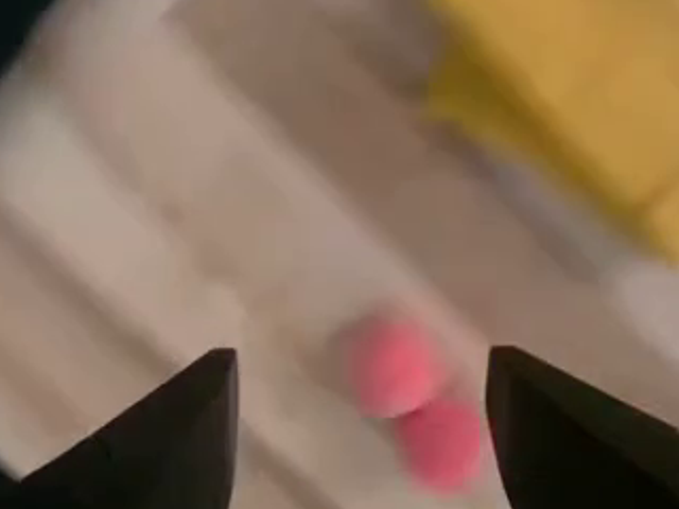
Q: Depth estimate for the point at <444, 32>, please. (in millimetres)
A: About 208 millimetres.
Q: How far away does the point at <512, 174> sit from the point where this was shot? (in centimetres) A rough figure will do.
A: About 22 centimetres.
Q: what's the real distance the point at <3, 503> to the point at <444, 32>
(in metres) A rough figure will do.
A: About 0.18 metres.
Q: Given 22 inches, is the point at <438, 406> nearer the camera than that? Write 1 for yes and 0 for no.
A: 1
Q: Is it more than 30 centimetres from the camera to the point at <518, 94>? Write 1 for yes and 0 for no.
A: 0
